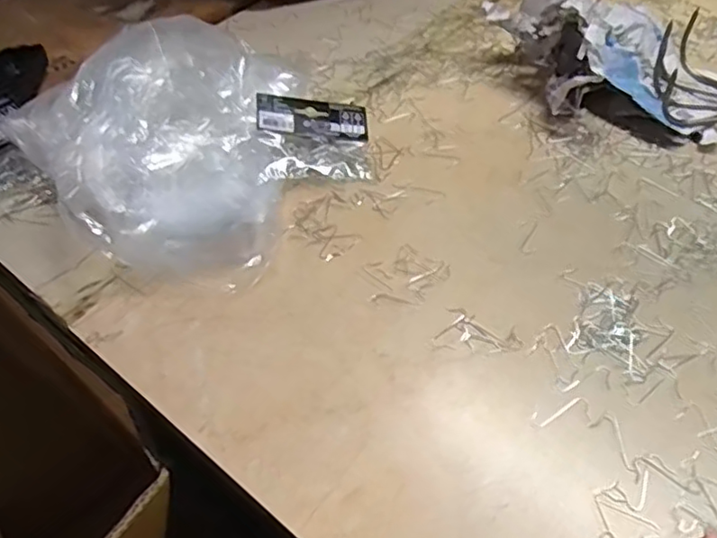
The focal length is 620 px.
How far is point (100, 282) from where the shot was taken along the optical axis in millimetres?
482

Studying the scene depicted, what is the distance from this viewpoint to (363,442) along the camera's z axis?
368mm

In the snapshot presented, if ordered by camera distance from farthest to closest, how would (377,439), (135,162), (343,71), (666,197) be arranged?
1. (343,71)
2. (135,162)
3. (666,197)
4. (377,439)

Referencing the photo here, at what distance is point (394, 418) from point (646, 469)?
0.476ft

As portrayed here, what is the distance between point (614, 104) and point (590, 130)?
39 mm

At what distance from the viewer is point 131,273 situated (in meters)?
0.480

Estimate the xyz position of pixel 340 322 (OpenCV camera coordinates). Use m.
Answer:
(-0.012, 0.037, 0.428)

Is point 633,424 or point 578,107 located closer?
point 633,424

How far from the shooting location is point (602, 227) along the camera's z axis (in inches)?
17.97

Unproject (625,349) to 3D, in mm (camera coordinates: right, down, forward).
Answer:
(169, 51, 383)

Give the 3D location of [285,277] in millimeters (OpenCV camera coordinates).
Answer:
(-54, 6, 463)

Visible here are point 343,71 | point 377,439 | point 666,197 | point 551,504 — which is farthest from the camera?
point 343,71

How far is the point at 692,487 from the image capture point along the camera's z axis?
1.065 ft

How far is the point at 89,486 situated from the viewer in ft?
2.486

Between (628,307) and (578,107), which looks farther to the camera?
(578,107)

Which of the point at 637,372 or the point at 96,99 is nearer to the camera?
the point at 637,372

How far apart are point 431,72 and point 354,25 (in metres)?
0.133

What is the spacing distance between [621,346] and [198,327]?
11.28 inches

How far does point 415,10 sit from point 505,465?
1.788 feet

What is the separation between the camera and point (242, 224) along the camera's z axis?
49.8 cm

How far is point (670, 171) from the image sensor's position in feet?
1.597

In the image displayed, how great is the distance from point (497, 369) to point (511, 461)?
6.3cm

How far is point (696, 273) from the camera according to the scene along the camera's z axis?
41.6 cm
